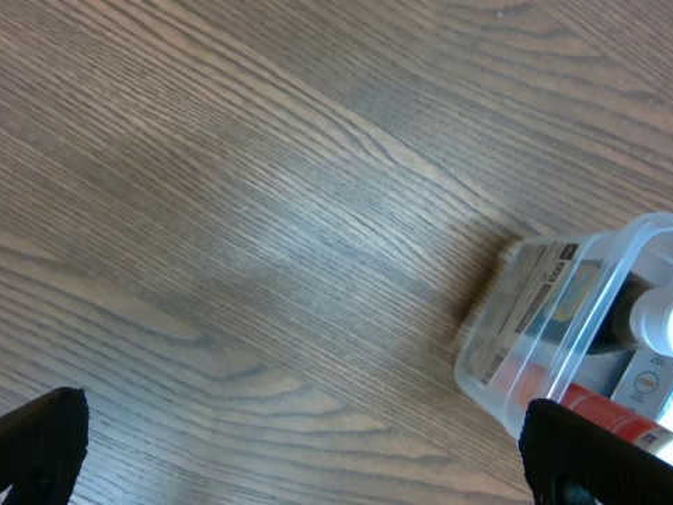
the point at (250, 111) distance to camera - 266 millimeters
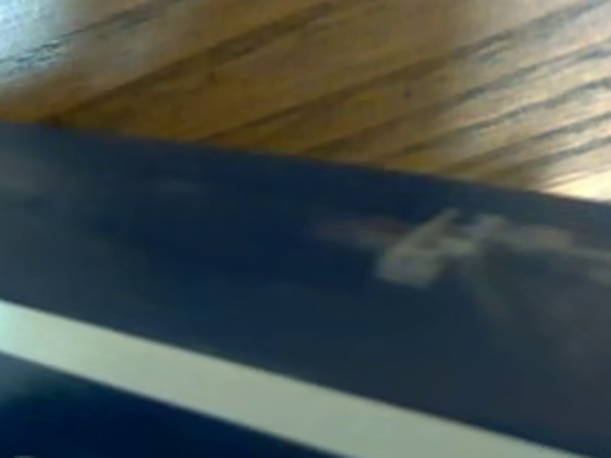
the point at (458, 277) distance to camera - 65 millimeters
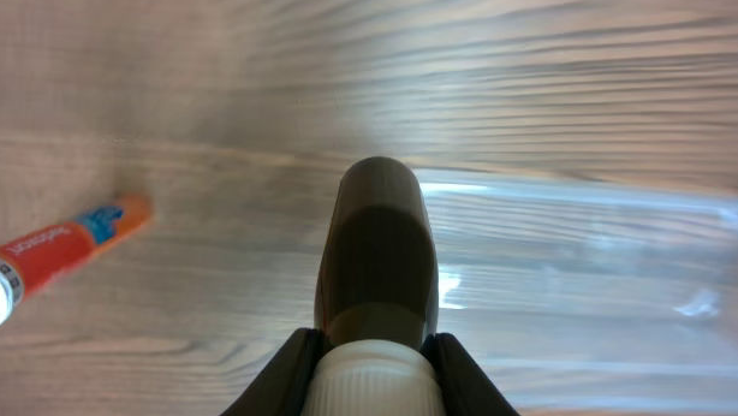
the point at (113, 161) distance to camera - 275 millimeters
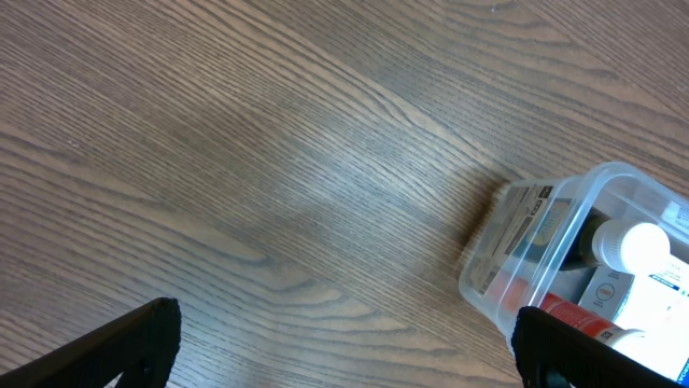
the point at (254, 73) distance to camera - 263 millimeters
